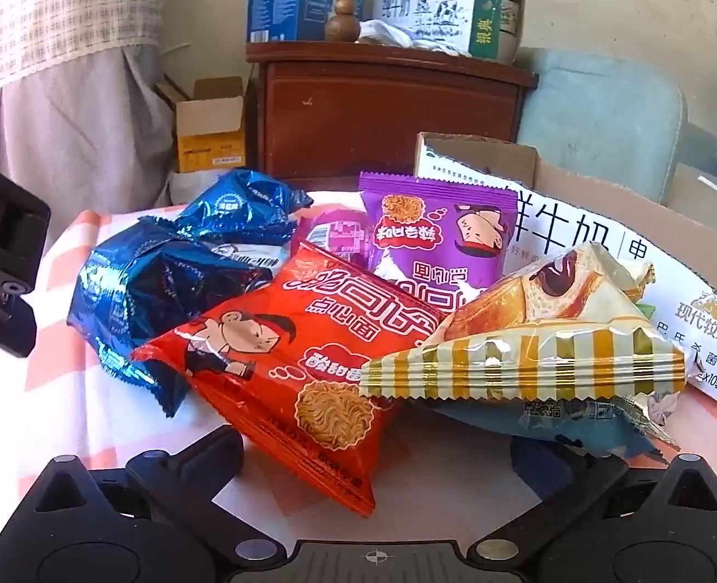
Taking 50 cm as the threshold, is the surface at (275,228) beyond it from the camera? no
depth of the surface at (530,51) relative to the surface at (240,231), how much more That's about 34.2 cm.
What's the camera-distance offset of the surface at (269,127) beyond the surface at (663,169)? The surface at (269,127) is 17.8 cm farther back.
depth from camera for the surface at (367,406) About 12.3 cm.
